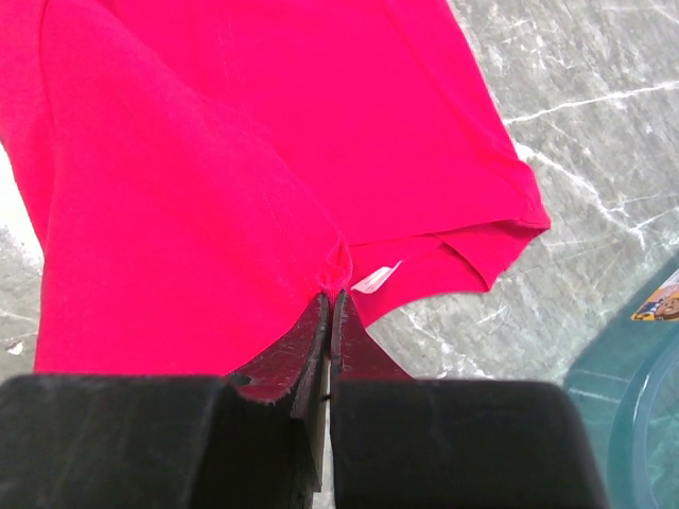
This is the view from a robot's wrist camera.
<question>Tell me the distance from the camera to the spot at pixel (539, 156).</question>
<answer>about 33.7 cm</answer>
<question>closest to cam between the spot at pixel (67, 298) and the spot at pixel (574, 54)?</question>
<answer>the spot at pixel (67, 298)</answer>
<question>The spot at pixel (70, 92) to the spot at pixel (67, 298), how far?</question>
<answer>about 11.8 cm</answer>
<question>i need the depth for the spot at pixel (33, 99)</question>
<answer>about 23.7 cm</answer>
